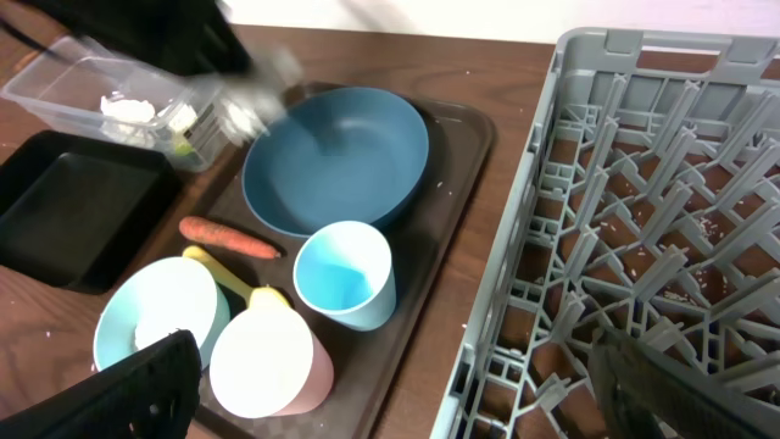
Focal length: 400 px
If a cord tied at the lens exactly reached the pink cup, would it be too short for the carrot? yes
Which would a lidar pulse from the camera bounce back from sooner: the pink cup or the carrot? the pink cup
Which has less clearance from the photo's bottom edge, the pink cup or the carrot? the pink cup
